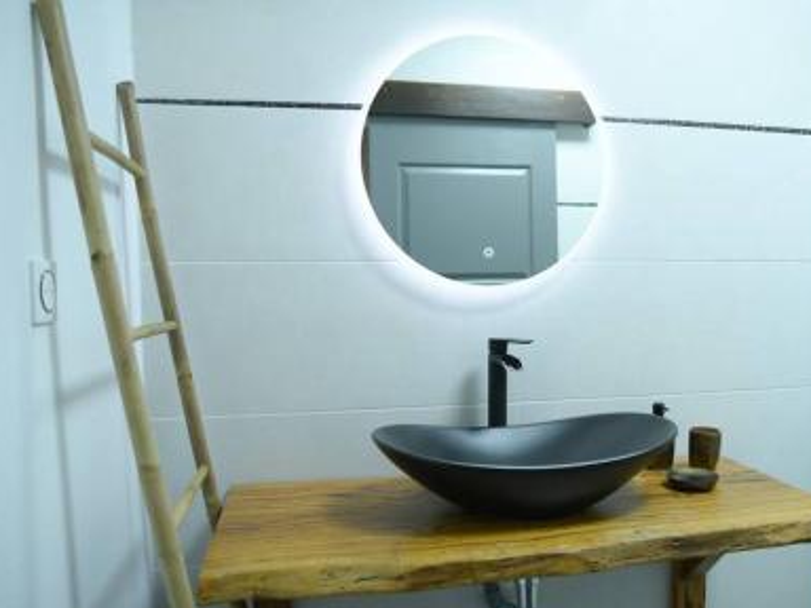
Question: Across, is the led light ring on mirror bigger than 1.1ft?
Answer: yep

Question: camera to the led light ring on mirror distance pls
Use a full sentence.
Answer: Measured from the camera, the led light ring on mirror is 6.0ft away.

